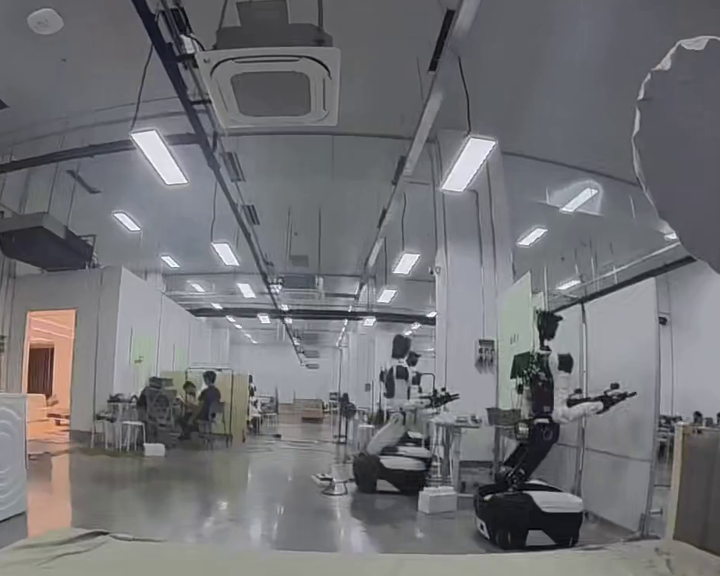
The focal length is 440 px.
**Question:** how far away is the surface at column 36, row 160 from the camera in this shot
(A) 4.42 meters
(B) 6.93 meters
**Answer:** A

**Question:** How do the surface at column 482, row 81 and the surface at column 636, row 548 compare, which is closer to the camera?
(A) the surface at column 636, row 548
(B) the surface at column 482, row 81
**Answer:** A

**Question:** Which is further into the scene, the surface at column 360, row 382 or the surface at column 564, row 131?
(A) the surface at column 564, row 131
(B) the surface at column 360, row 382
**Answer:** B

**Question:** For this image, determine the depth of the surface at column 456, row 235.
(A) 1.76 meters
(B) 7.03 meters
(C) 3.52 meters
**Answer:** B

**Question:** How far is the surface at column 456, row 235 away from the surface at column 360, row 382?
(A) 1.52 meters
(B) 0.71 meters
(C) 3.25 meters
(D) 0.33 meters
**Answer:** C

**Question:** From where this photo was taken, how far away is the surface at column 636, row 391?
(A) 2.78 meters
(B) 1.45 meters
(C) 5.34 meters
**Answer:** A

